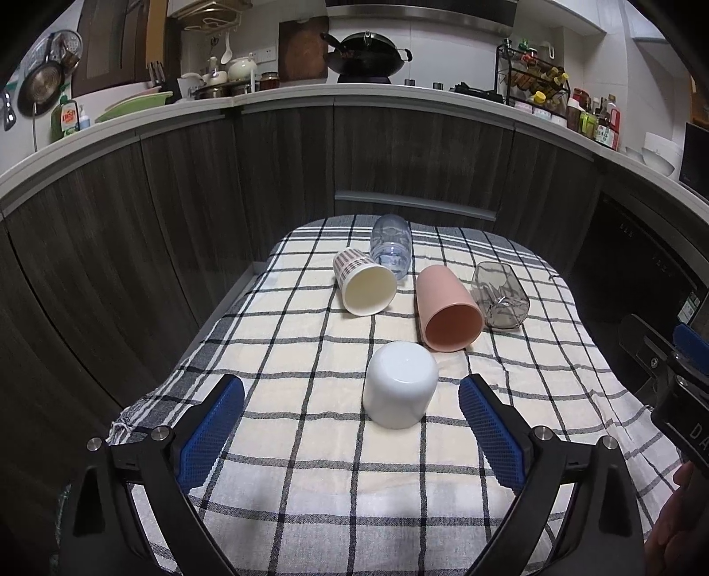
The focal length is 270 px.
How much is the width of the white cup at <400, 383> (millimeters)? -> About 61 millimeters across.
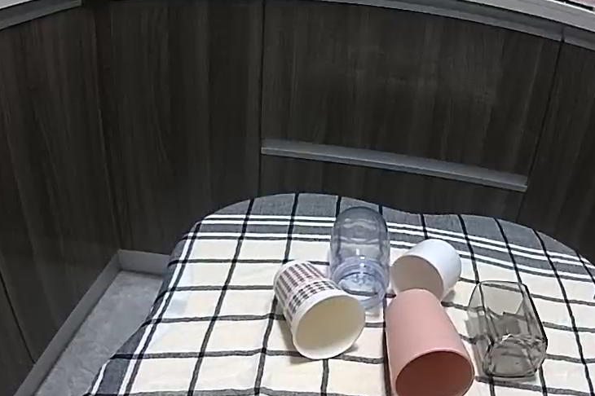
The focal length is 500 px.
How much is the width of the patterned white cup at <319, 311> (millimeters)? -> About 66 millimeters across.
